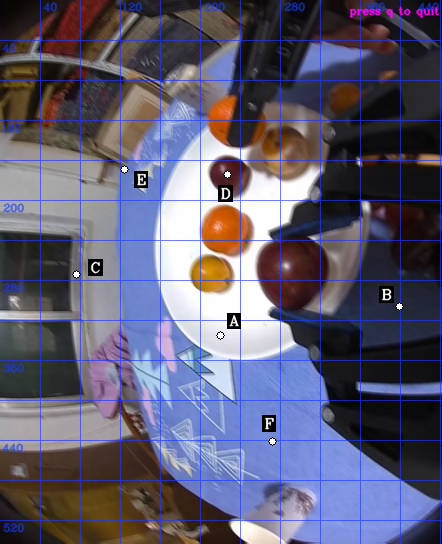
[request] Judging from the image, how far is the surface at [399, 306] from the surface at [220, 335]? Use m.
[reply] 0.159 m
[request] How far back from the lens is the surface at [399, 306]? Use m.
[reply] 0.110 m
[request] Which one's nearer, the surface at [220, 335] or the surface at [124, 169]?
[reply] the surface at [220, 335]
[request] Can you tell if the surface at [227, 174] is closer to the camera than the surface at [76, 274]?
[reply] yes
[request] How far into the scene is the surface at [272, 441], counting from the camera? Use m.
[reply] 0.170 m
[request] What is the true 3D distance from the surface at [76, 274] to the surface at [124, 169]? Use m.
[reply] 0.928 m
